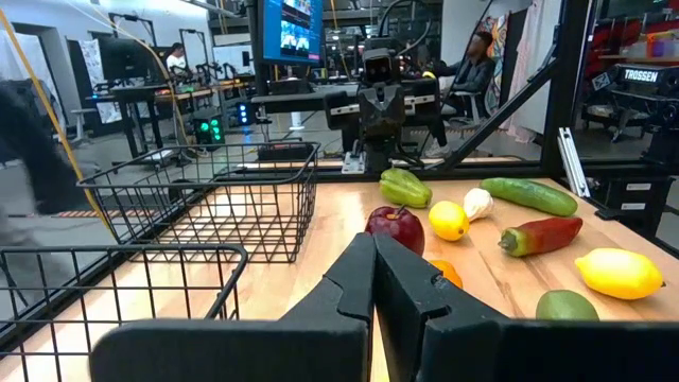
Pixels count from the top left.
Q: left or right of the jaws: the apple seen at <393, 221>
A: Right, no doubt.
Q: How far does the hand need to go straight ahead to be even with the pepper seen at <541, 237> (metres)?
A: Still 0.295 metres.
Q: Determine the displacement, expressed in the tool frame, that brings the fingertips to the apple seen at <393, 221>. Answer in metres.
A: Measured from the fingertips in the gripper's own frame, the apple seen at <393, 221> lies 0.046 metres right, 0.104 metres down and 0.254 metres forward.
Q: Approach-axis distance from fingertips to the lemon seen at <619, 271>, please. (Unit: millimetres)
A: Approximately 199 millimetres.
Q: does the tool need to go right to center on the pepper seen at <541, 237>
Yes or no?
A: Yes.
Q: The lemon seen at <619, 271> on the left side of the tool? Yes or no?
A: No.
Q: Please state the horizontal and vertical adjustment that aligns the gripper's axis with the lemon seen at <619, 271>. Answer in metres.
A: The gripper should go 0.267 metres right and 0.133 metres down.
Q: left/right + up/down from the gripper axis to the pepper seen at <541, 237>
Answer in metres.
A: Shift 0.243 metres right and 0.145 metres down.
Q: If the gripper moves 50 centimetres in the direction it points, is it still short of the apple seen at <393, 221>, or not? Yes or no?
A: No.
